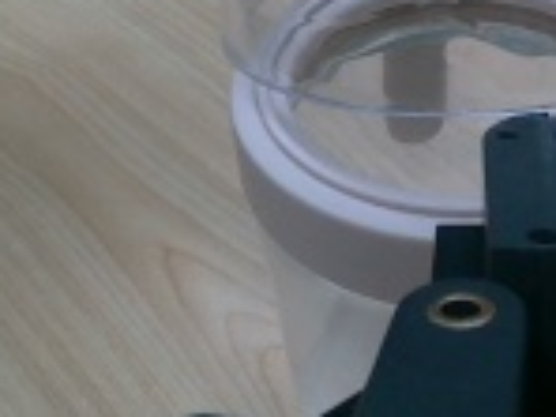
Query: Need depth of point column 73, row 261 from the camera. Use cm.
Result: 24.7
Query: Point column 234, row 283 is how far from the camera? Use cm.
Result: 23.2
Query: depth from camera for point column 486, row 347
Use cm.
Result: 6.7
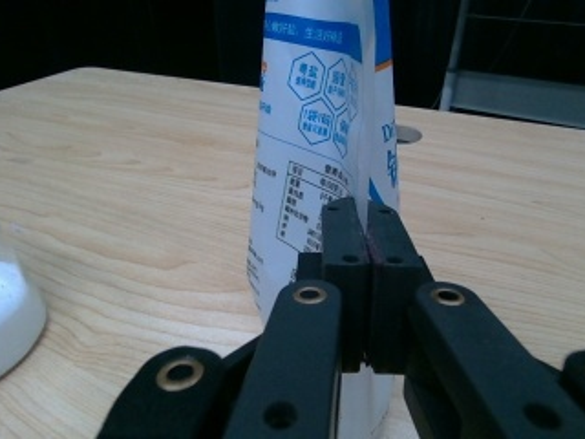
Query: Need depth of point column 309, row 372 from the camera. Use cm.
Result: 5.5
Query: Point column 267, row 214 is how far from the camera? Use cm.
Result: 16.2
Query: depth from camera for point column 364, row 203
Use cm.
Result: 11.0
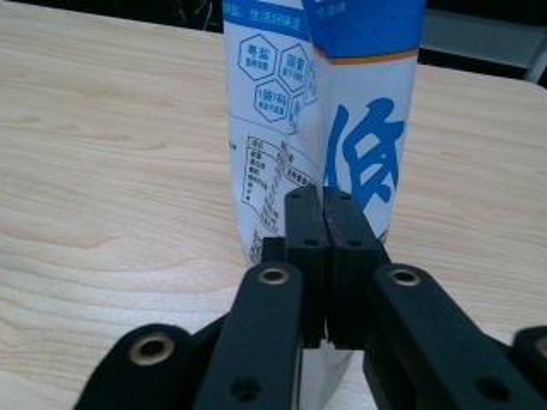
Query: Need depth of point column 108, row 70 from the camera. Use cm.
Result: 38.8
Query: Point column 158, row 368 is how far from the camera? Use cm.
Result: 5.4
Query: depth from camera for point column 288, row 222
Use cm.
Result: 9.1
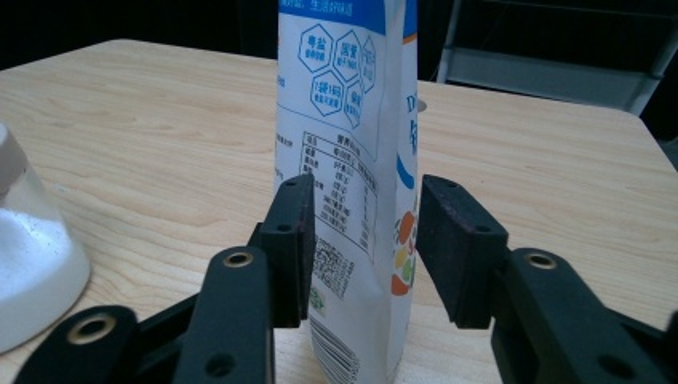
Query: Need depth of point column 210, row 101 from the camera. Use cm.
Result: 40.8
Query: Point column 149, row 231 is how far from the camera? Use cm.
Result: 23.7
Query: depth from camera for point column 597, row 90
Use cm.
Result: 137.3
